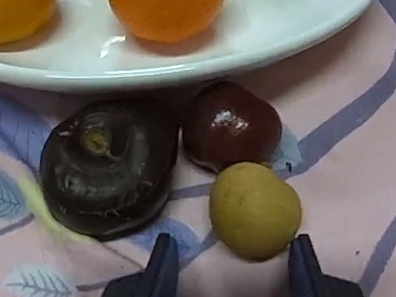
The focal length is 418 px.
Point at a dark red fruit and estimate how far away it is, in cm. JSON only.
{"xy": [232, 126], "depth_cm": 13.2}
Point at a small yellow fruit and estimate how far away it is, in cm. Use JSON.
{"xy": [255, 211], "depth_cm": 11.7}
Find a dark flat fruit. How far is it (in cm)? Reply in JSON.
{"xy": [109, 170], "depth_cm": 11.9}
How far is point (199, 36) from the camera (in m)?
0.17
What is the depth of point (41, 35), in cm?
16.3
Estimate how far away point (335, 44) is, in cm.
18.2
